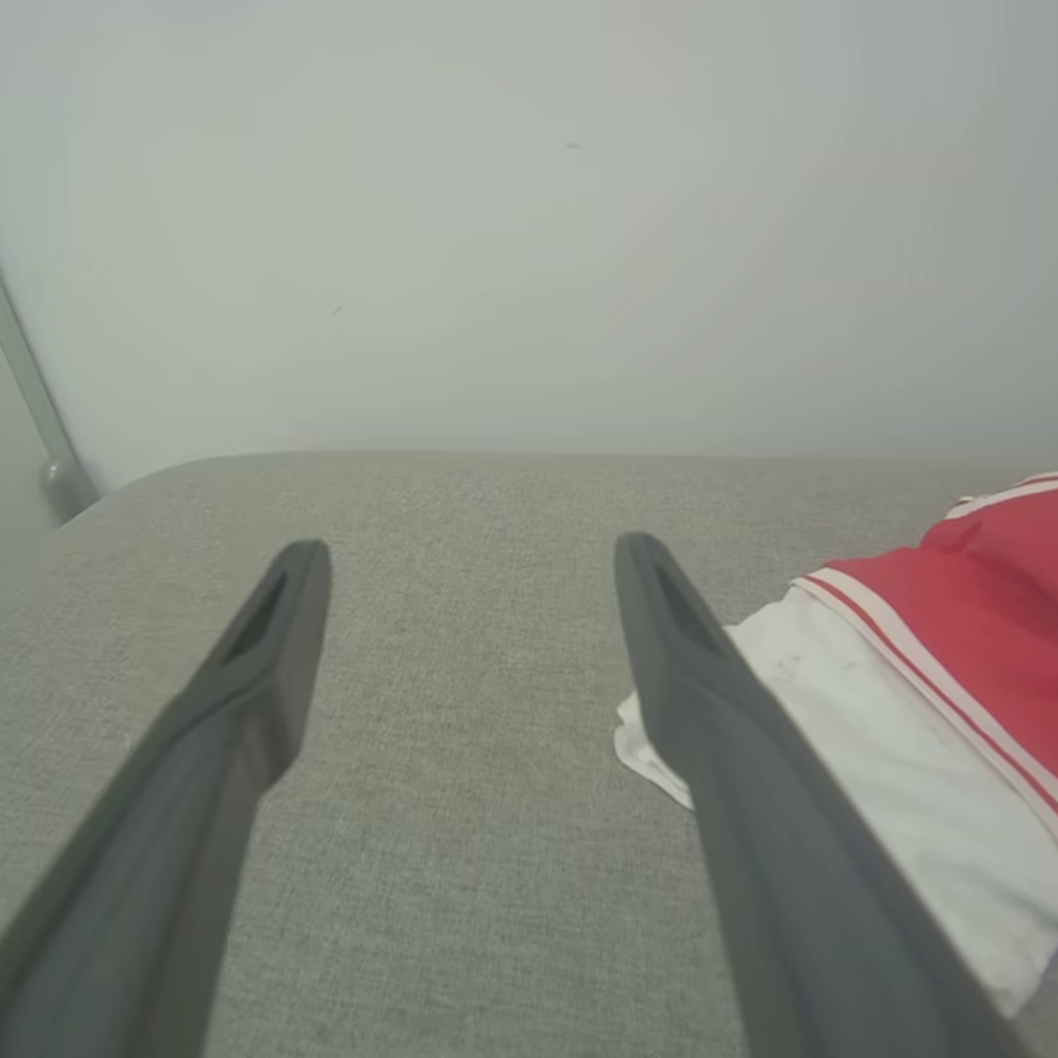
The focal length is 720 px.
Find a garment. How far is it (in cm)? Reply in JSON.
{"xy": [976, 854], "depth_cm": 19.4}
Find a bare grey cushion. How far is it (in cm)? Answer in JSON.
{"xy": [473, 908], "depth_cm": 19.5}
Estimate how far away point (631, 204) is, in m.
0.535
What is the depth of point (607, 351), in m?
0.594
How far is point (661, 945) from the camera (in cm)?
18.2
